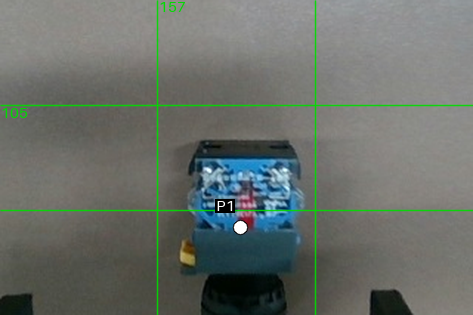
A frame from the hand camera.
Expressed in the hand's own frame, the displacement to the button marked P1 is one centimetre to the right, two centimetres up and two centimetres forward.
